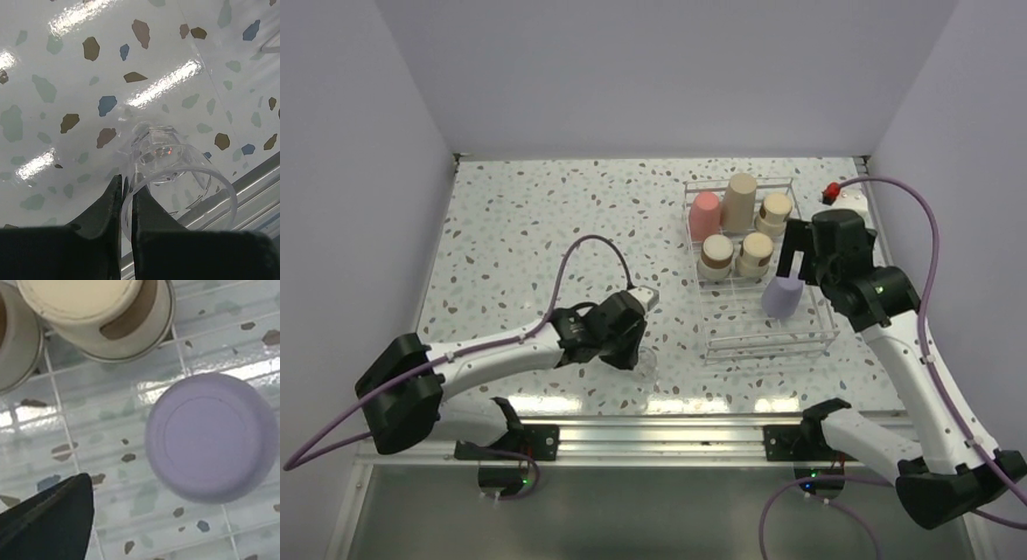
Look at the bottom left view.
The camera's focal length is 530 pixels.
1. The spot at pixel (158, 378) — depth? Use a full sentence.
The spot at pixel (158, 378) has a depth from the camera of 397 mm.
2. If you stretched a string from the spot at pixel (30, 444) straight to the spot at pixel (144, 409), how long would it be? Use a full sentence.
Between the spot at pixel (30, 444) and the spot at pixel (144, 409), the distance is 87 mm.
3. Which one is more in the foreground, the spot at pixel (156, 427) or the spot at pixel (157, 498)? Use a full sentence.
In the comparison between the spot at pixel (156, 427) and the spot at pixel (157, 498), the closer to the camera is the spot at pixel (156, 427).
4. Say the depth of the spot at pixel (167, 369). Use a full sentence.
From the viewpoint of this photo, the spot at pixel (167, 369) is 396 mm away.
